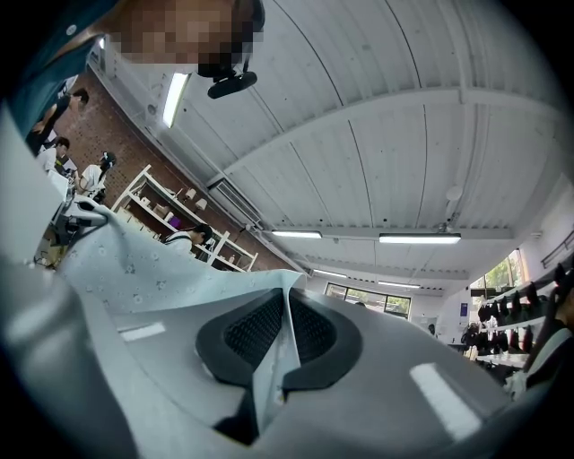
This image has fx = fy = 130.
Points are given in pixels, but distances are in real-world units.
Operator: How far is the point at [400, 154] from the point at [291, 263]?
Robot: Best guess: 4.45 m.
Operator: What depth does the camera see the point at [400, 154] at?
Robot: That's 1.07 m.
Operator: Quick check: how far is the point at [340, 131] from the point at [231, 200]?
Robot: roughly 2.36 m
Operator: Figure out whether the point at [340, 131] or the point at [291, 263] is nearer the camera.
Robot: the point at [340, 131]
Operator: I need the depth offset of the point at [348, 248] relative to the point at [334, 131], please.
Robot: The point at [348, 248] is 1.92 m farther back.
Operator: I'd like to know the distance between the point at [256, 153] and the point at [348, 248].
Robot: approx 2.87 m
